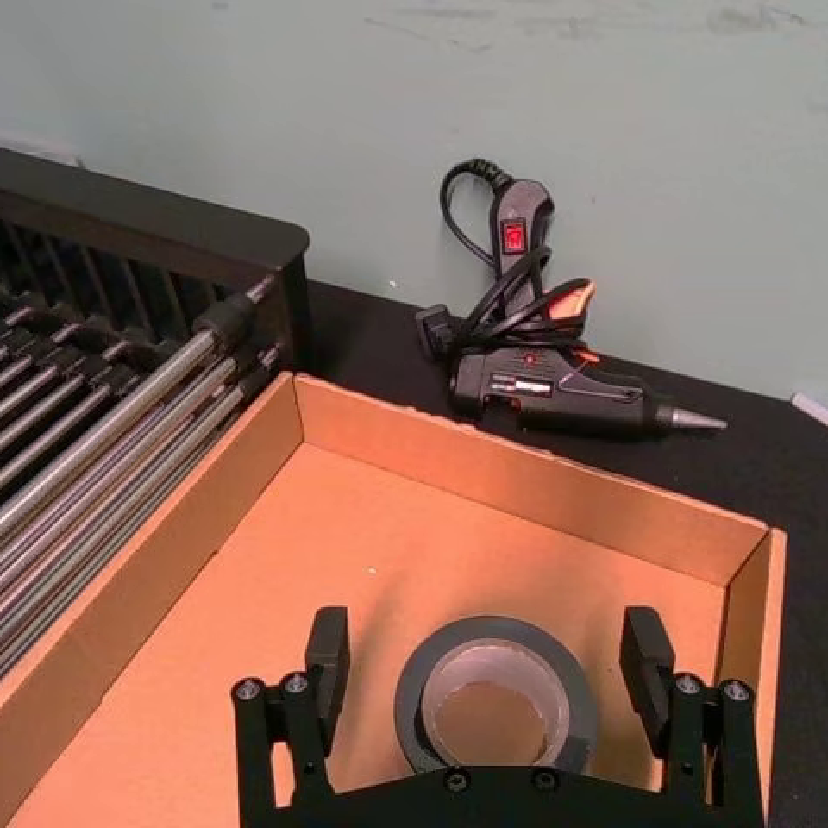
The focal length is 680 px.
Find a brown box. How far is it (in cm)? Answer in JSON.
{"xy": [411, 518], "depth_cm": 28.3}
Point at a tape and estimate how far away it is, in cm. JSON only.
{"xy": [499, 651], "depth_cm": 21.7}
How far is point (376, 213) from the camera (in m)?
0.354
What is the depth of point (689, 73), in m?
0.255
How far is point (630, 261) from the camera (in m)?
0.317
